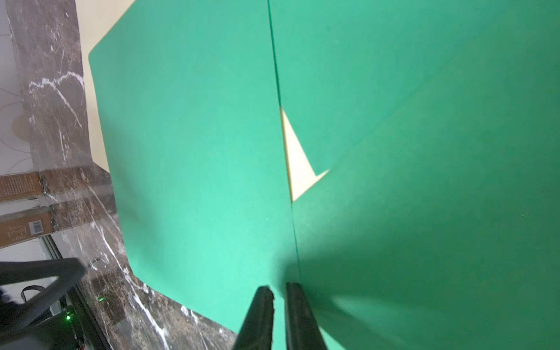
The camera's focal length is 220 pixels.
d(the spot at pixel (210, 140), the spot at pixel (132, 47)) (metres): 0.090
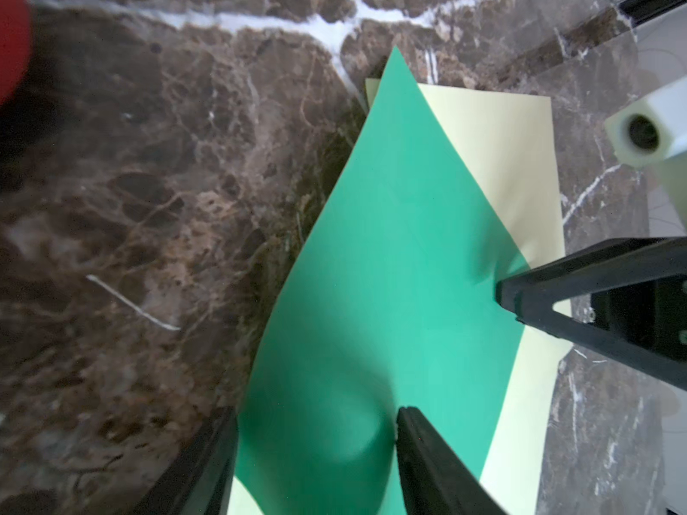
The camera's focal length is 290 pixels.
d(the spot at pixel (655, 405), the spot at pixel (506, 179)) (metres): 0.464
